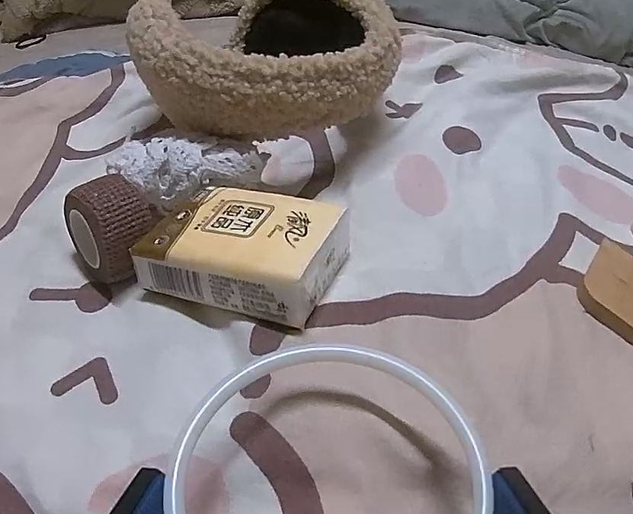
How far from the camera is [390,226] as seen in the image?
21.4 cm

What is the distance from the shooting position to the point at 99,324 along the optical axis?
0.177 metres

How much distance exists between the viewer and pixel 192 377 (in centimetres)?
15.5

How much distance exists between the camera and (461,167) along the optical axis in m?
0.247

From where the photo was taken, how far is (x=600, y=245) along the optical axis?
201 millimetres

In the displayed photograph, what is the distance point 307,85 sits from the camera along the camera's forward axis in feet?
0.663

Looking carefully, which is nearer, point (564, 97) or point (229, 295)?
point (229, 295)

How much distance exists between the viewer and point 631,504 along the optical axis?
0.112 metres

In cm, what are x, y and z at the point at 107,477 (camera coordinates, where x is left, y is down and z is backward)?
(6.7, 6.6, -12.4)

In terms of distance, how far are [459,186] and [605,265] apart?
0.085 m

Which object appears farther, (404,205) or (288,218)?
(404,205)

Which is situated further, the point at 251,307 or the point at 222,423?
the point at 251,307

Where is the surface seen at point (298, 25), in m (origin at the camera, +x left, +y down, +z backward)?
(0.012, -0.155, -0.284)

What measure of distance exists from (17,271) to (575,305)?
0.856 feet

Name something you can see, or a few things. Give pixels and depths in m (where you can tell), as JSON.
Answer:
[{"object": "tissue pack", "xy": [246, 256], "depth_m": 0.163}, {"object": "white ring", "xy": [208, 423]}]

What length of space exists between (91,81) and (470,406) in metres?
0.358

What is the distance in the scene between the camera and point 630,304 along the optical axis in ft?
0.563

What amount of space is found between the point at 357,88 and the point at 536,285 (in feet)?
0.398
